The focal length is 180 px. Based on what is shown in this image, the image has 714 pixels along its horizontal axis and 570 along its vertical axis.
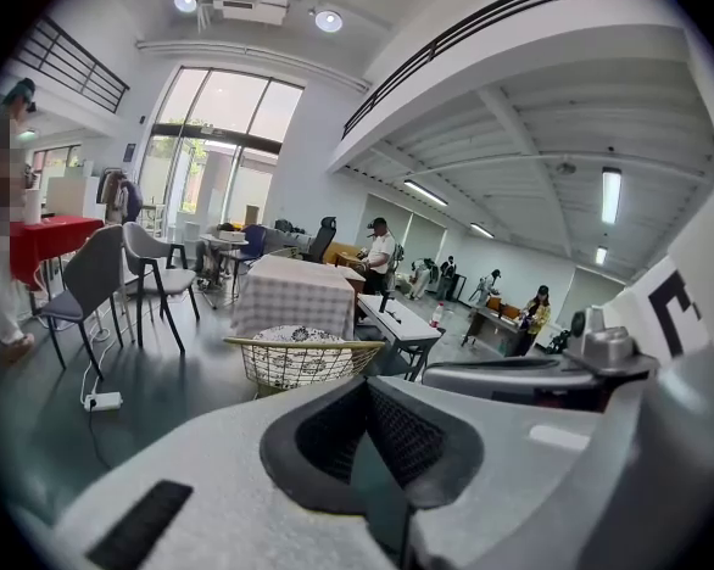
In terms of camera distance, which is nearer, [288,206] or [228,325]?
[228,325]

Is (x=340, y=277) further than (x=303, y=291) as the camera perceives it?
Yes

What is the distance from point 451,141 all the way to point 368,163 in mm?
2157

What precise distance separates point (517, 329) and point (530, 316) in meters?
0.41

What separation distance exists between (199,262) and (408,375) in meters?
2.99

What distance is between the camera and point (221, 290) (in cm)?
200.1

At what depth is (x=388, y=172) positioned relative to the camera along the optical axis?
393.6 cm

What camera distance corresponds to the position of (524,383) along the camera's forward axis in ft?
0.20

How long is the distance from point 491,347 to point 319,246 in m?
3.34

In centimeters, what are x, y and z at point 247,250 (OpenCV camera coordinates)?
(-141.8, -45.2, 220.2)

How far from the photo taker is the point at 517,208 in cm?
301.4

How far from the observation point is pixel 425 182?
3381 millimetres

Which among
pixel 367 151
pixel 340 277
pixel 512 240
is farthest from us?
pixel 512 240

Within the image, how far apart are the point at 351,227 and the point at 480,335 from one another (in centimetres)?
392.3

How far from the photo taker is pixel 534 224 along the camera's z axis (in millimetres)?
3229

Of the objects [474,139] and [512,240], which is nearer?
[474,139]

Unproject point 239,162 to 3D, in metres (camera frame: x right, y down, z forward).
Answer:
(-2.765, -2.849, 3.460)

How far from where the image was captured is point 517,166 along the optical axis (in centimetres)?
182.3

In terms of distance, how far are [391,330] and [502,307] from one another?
568.0 centimetres

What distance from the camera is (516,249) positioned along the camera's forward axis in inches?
182.69

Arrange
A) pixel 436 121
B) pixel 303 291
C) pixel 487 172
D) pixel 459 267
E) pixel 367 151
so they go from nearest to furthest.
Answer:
pixel 303 291
pixel 436 121
pixel 487 172
pixel 367 151
pixel 459 267

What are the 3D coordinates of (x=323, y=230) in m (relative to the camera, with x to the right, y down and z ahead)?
(-0.464, -0.747, 2.471)

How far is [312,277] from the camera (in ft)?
3.83
